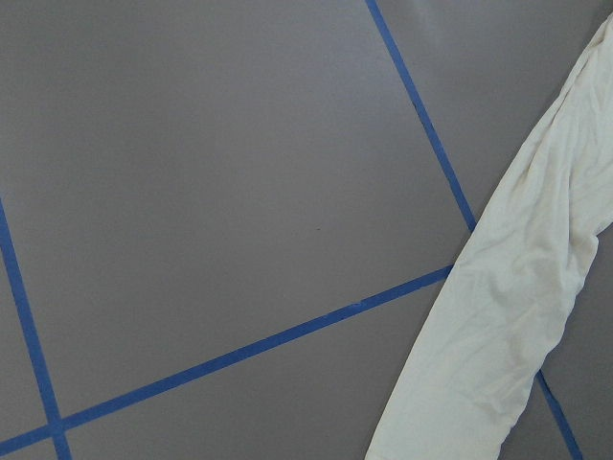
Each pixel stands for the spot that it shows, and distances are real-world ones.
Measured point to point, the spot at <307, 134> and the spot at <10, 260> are 0.282 m apart.
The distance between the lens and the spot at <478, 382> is 0.394 m.
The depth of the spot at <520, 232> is 0.428 m.
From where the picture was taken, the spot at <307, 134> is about 0.428 m away.
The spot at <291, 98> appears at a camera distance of 0.434 m.
